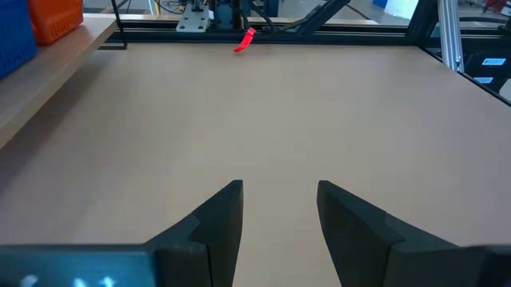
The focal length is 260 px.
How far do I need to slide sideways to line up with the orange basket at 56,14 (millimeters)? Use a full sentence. Laterally, the orange basket at 56,14 lies away from the gripper tips by 252 mm left.
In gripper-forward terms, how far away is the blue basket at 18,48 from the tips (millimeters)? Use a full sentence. For the fingertips to be even with the blue basket at 18,48, the arm must advance 176 mm.
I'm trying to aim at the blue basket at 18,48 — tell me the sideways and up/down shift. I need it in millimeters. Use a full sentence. Lining up the fingers on the blue basket at 18,48 means moving them 249 mm left and 60 mm up.
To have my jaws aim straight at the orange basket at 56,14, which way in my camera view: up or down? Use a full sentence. Going by the hand-eye camera, the hand must shift toward the orange basket at 56,14 up.
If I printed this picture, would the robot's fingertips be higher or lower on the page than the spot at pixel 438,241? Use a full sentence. The robot's fingertips are higher in the picture.
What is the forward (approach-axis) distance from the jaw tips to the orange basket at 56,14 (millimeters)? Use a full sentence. In the gripper's forward direction, the gap from the tips to the orange basket at 56,14 measures 243 mm.
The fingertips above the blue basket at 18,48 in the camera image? No.
